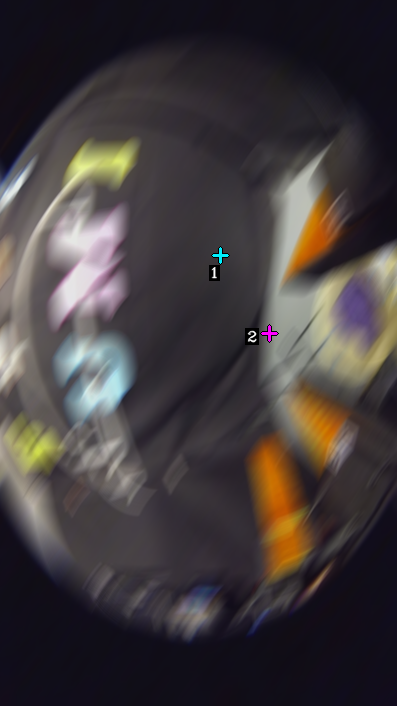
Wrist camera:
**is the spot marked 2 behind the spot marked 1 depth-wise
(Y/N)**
Y

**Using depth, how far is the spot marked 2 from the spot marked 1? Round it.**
0.63 meters

